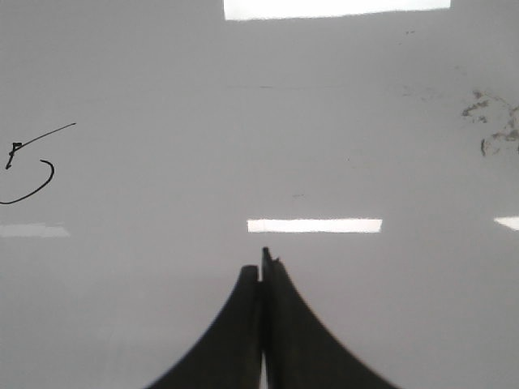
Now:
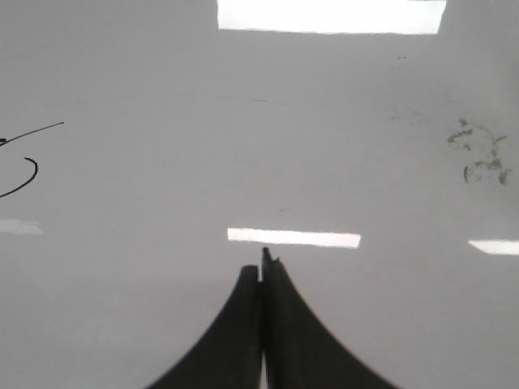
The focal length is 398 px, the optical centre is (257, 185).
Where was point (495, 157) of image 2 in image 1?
[512, 128]
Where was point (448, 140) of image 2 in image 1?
[463, 114]
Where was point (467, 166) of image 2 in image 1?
[484, 139]
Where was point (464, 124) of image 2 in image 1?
[478, 96]
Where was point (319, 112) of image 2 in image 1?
[329, 95]
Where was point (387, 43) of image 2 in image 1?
[394, 19]
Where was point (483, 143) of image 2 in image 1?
[500, 115]
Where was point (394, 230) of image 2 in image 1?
[412, 210]
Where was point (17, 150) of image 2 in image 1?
[33, 153]
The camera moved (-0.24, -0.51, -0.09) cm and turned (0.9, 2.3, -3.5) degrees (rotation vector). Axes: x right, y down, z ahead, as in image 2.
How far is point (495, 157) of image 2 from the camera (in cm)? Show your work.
Match in image 1: (512, 128)
Lens distortion: small
With the camera's turn undone = (512, 128) rotated by (-0.9, -2.3, 3.5) degrees = (492, 150)
Parallax in y = 150 - 157 = -7 px, too small to triangulate
Depth ≈ 34.6 cm
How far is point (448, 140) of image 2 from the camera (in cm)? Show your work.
Match in image 1: (463, 114)
Lens distortion: small
With the camera's turn undone = (463, 114) rotated by (-0.9, -2.3, 3.5) degrees = (446, 134)
Parallax in y = 134 - 140 = -6 px, too small to triangulate
Depth ≈ 34.9 cm
